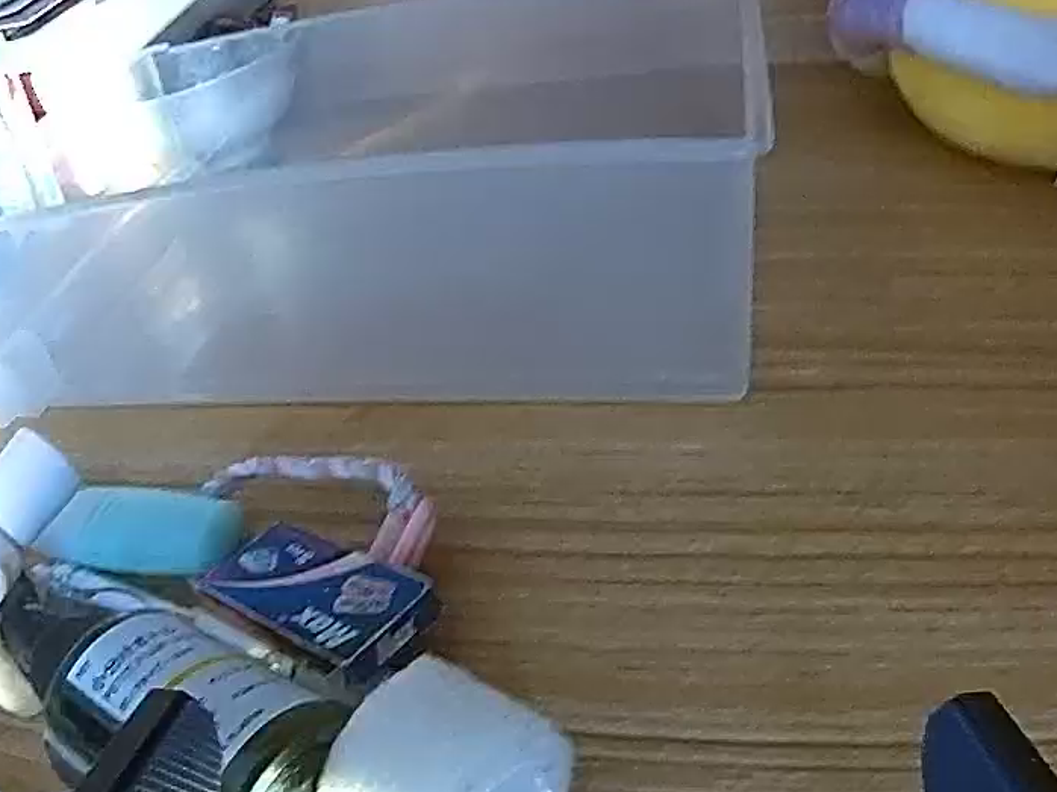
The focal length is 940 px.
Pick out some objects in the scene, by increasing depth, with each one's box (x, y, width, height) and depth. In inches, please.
dark blue small box: [197, 524, 242, 164]; 7.0 in
teal eraser: [35, 486, 207, 92]; 8.1 in

